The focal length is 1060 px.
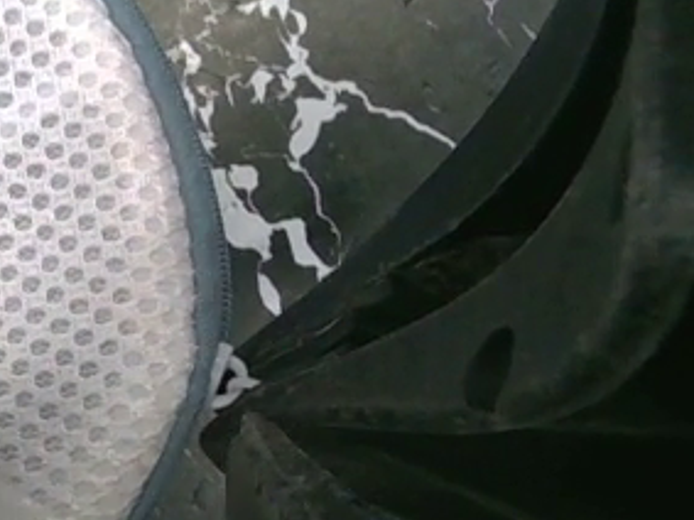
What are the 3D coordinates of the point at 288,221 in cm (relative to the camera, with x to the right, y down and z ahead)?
(-1.7, -1.0, 29.3)

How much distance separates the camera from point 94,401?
0.15 m

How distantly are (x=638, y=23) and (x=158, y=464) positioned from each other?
100mm

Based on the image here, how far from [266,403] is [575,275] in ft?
0.23

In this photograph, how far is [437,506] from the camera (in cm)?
14.0

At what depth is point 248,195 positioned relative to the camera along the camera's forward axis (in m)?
0.29

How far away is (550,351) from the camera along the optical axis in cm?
9.1

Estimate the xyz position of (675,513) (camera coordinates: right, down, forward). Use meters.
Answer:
(0.036, 0.029, 0.128)

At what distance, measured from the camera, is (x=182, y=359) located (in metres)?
0.15

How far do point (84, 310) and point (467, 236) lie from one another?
57 millimetres

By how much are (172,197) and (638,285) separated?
96 millimetres

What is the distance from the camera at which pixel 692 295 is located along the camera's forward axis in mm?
70

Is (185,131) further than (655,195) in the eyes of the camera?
Yes

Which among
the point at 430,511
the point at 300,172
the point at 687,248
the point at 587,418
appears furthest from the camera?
the point at 300,172

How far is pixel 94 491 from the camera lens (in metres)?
0.15

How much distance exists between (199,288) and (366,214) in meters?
0.14

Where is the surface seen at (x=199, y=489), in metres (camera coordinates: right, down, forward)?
(-0.041, 0.064, 0.294)

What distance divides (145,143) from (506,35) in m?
0.17

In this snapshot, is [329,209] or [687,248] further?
[329,209]

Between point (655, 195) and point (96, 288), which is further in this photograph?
point (96, 288)

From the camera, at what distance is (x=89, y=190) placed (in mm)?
152

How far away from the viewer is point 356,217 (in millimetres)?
296

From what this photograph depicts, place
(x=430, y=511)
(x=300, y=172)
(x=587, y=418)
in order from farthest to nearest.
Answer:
(x=300, y=172) → (x=430, y=511) → (x=587, y=418)
